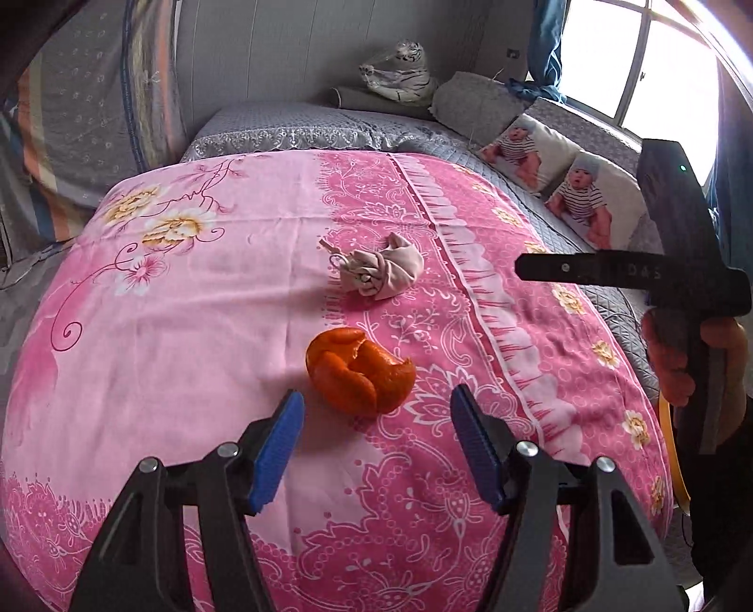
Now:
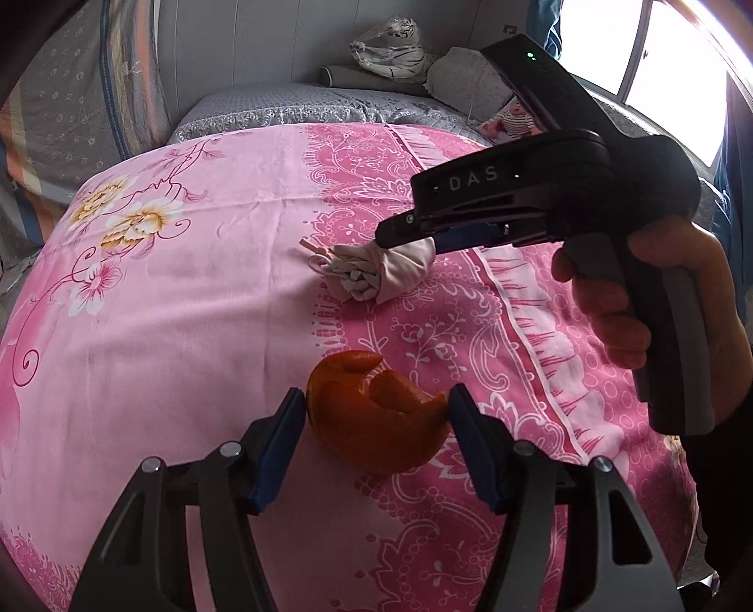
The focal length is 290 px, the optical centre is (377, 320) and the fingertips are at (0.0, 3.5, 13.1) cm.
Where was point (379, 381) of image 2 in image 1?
[359, 350]
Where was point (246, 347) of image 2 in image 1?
[271, 324]
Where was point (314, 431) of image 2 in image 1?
[312, 384]
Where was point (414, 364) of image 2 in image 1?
[397, 343]
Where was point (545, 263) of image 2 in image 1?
[513, 274]
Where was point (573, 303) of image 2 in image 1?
[535, 306]
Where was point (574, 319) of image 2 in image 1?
[535, 319]
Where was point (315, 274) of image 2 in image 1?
[326, 274]
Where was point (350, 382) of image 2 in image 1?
[339, 350]
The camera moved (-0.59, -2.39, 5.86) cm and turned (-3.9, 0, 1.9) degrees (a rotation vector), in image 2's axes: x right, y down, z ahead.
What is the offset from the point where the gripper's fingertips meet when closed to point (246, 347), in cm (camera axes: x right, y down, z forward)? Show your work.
Same point in image 1: (271, 324)
Lens distortion: small
With the camera's turn undone = (271, 324) rotated by (3.9, 0, -1.9) degrees = (271, 308)
Parallax in y = 308 − 347 = -39 px
Pixels from centre = 308 − 320 = -12 px
Depth = (focal length × move down − pixels from centre × move ahead) / parallax = (290 × (-2.39) − (-12) × 5.86) / (-39) = (-693.1 − (-70.32)) / (-39) = -622.78 / (-39) = 16.0 cm
Right of the camera ≈ -7.8 cm
Down from the camera ≈ 1.6 cm
Offset = (right, down, depth) − fingertips = (-7.8, 1.6, 16.0) − (0.0, 3.5, 13.1) = (-7.8, -1.9, 2.9) cm
Is that point where the fingertips would close? no
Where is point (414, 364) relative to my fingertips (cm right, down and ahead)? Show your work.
Same point in image 1: (397, 343)
Lens distortion: small
With the camera's turn undone = (397, 343) rotated by (3.9, 0, -1.9) degrees = (397, 323)
Parallax in y = 323 − 364 = -41 px
Pixels from centre = 323 − 320 = 3 px
Depth = (focal length × move down − pixels from centre × move ahead) / parallax = (290 × (-2.39) − 3 × 5.86) / (-41) = (-693.1 − 17.58) / (-41) = -710.68 / (-41) = 17.3 cm
Right of the camera = (x − centre x) × depth / focal length = (414 − 377) × 17.3 / 290 = 2.2 cm
Down from the camera = (y − centre y) × depth / focal length = (364 − 320) × 17.3 / 290 = 2.6 cm
Offset = (right, down, depth) − fingertips = (2.2, 2.6, 17.3) − (0.0, 3.5, 13.1) = (2.2, -0.9, 4.2) cm
Is that point where the fingertips would close? no
